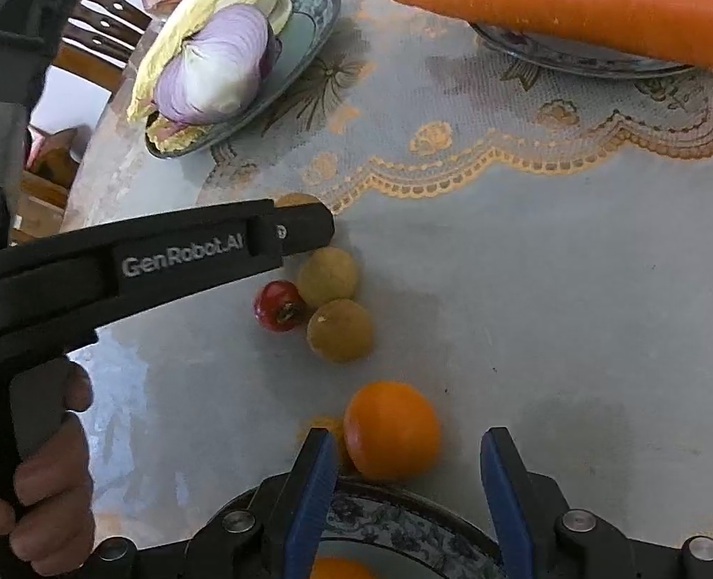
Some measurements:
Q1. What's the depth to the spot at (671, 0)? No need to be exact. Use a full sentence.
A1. The distance between the lens and the spot at (671, 0) is 4 in.

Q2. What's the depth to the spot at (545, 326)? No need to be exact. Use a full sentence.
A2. The distance between the lens and the spot at (545, 326) is 6 in.

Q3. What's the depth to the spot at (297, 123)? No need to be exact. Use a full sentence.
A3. The distance between the lens and the spot at (297, 123) is 10 in.

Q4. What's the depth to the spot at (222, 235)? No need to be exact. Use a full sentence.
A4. The distance between the lens and the spot at (222, 235) is 4 in.

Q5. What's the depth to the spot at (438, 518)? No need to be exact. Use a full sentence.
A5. The distance between the lens and the spot at (438, 518) is 5 in.

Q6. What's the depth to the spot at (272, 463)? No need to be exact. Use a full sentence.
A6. The distance between the lens and the spot at (272, 463) is 7 in.

